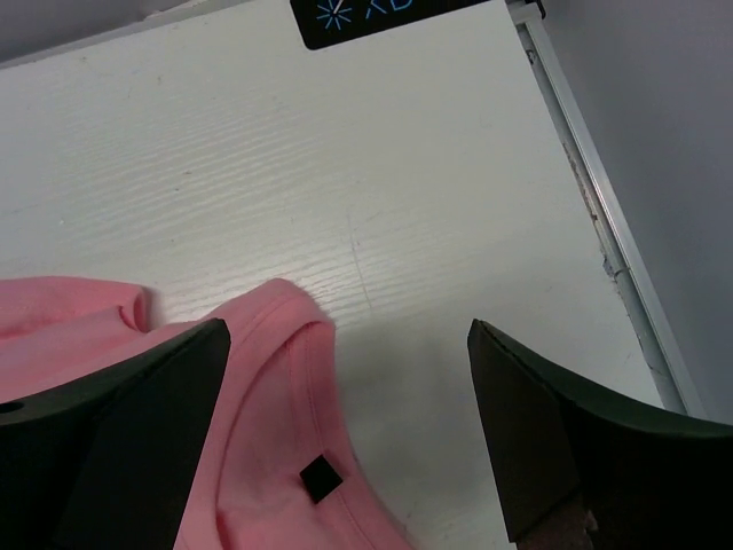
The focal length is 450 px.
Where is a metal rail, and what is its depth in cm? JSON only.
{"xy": [596, 206], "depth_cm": 24.4}
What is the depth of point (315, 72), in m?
0.237
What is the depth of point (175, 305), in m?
0.220
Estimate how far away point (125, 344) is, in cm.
21.1
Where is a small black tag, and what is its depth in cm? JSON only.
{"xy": [318, 477], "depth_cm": 21.3}
